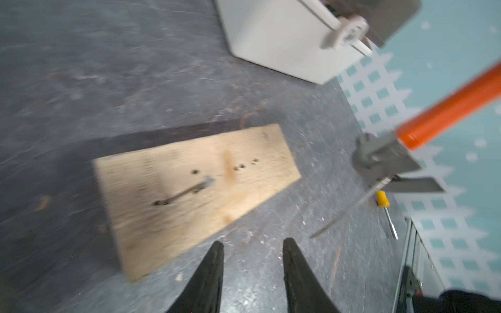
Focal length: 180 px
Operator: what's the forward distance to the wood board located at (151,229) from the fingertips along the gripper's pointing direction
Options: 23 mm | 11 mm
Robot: 23 mm
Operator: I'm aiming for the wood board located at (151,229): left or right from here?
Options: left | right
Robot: left
